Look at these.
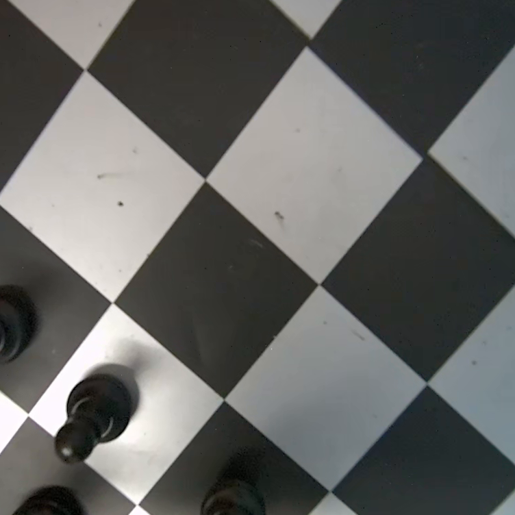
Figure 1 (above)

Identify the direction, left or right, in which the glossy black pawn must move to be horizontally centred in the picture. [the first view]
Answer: right
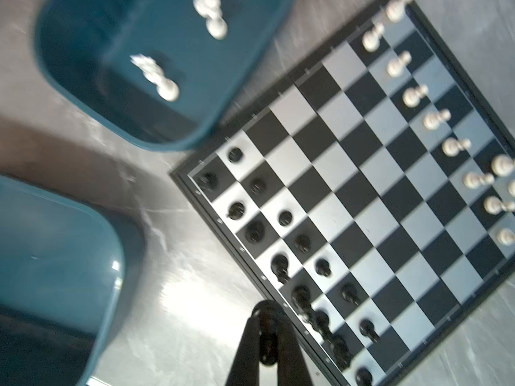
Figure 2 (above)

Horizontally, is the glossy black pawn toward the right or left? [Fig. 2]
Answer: right
